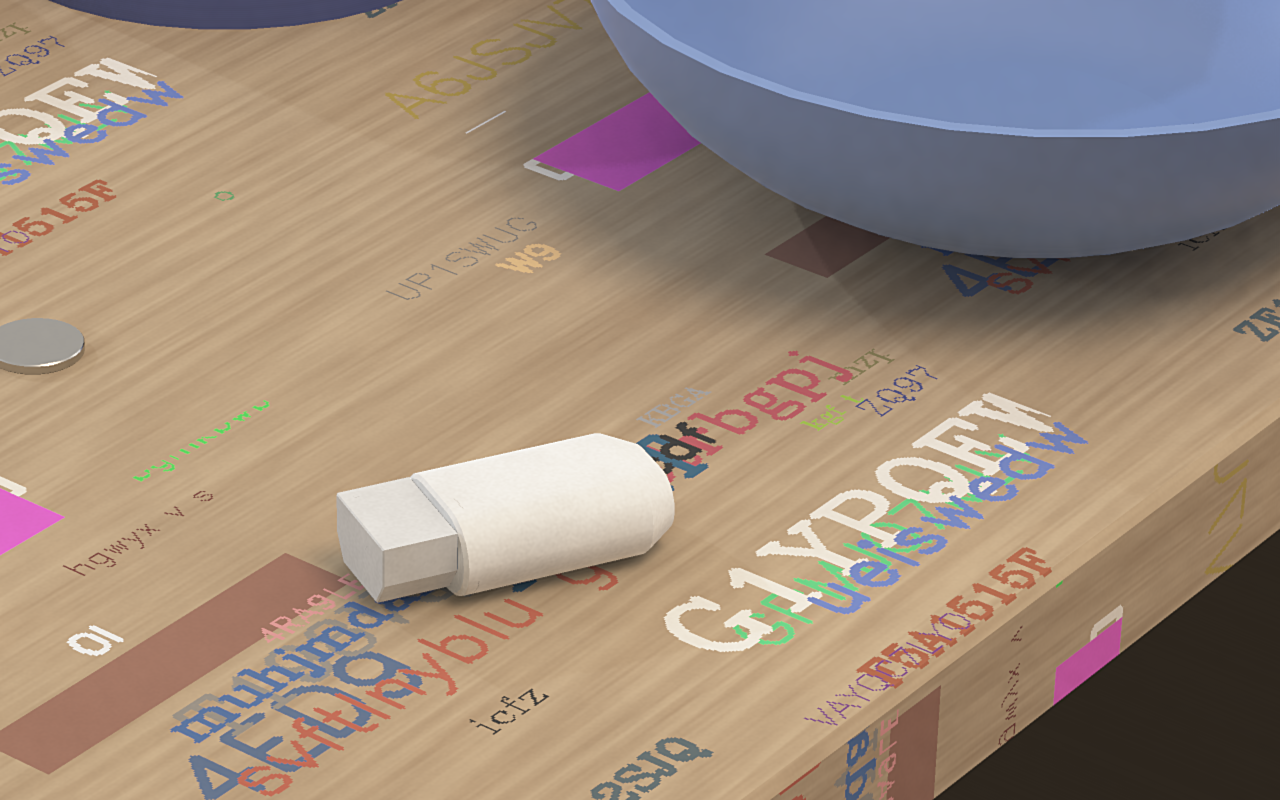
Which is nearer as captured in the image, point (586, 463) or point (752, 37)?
point (586, 463)

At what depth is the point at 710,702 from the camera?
0.849 metres

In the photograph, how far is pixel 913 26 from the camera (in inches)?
41.73

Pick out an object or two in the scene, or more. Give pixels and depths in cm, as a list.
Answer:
- plug (505, 518): 87.0 cm

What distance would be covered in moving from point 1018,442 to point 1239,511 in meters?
0.045

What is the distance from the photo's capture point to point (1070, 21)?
1062 millimetres

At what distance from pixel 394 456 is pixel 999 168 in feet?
0.398

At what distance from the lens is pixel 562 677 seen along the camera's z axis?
854 mm

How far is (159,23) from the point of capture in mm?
1066

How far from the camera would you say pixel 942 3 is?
1.064 metres

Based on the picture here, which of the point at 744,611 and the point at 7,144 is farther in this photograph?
the point at 7,144

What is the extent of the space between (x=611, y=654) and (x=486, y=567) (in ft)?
0.087

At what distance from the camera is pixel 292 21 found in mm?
1067

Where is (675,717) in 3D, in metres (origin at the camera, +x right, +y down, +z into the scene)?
(0.006, 0.052, 0.845)

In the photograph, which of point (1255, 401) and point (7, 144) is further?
point (7, 144)

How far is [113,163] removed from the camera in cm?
101.2

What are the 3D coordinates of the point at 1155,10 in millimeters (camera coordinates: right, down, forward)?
(107, -80, 1059)
